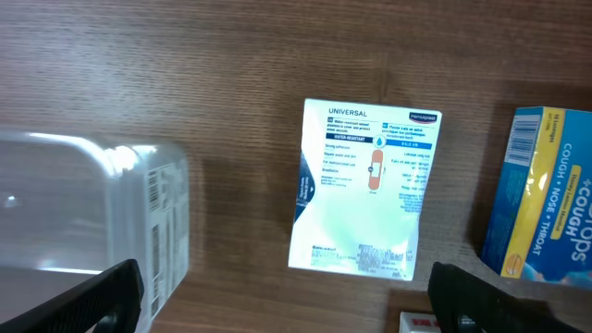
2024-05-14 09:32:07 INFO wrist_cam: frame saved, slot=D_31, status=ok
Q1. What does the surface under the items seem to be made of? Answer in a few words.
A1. Dark brown wood

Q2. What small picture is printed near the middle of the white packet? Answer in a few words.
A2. A sticking plaster

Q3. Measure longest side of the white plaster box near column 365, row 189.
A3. 4.2 in

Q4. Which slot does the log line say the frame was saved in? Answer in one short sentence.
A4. The frame was saved in slot D_31.

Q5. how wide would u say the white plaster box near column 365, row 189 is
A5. 2.9 in

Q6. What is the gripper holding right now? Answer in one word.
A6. Nothing

